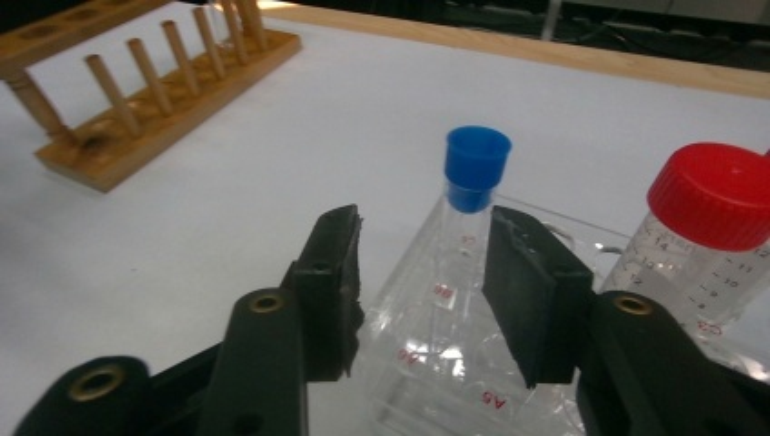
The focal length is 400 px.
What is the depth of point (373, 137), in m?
0.300
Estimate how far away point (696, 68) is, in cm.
38.9
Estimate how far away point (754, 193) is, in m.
0.070
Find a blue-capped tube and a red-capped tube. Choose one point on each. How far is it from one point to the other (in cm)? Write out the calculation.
Blue-capped tube: pixel (476, 158), depth ≈ 9.8 cm
Red-capped tube: pixel (718, 195), depth ≈ 7.0 cm
Difference across the image ≈ 3.9 cm
Depth difference = 9.8 - 7.0 = 2.8 cm
Distance = sqrt(difference across the image^2 + depth difference^2) = sqrt(3.9^2 + 2.8^2) = 4.8 cm
